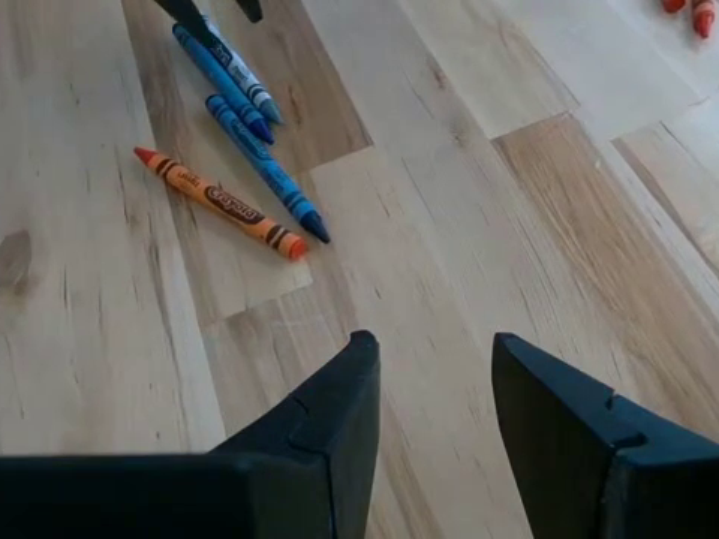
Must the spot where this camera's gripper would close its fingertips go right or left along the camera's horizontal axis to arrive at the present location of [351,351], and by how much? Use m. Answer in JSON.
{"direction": "left", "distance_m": 0.021}

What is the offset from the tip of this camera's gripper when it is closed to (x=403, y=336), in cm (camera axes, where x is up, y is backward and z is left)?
(-0.5, -6.0, 0.4)

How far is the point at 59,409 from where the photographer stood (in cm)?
17.4

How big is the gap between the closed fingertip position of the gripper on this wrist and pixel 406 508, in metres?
0.065

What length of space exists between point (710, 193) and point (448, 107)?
0.109 m

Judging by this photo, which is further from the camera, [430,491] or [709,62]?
[709,62]

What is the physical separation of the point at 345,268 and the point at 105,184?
4.50 inches

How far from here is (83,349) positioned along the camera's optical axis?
18.3 cm

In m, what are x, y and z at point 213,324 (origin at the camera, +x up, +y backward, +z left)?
(-0.020, -0.180, 0.052)

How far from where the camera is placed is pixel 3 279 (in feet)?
0.661

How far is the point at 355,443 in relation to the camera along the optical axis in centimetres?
7.1

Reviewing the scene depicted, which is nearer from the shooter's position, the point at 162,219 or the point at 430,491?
the point at 430,491

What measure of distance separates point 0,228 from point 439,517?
207mm

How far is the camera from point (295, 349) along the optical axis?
0.563 ft

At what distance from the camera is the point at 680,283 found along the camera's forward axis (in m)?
0.161

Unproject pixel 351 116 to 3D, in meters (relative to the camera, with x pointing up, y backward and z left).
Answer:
(0.067, -0.214, 0.003)

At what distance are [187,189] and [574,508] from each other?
0.180m

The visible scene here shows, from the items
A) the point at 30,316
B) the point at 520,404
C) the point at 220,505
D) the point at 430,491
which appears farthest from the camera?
the point at 30,316

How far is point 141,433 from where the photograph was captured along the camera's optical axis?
16.7 cm

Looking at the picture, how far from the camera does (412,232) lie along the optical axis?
0.185 m

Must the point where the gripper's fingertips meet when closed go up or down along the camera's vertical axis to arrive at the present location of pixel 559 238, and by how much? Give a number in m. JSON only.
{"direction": "up", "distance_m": 0.030}

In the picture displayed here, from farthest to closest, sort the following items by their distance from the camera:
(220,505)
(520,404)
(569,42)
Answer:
1. (569,42)
2. (520,404)
3. (220,505)

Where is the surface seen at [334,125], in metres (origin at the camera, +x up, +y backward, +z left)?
(0.063, -0.213, 0.010)

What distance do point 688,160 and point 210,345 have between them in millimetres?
196

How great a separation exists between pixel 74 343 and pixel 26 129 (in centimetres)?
11.7

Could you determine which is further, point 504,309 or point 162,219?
point 162,219

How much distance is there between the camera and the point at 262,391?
16.7cm
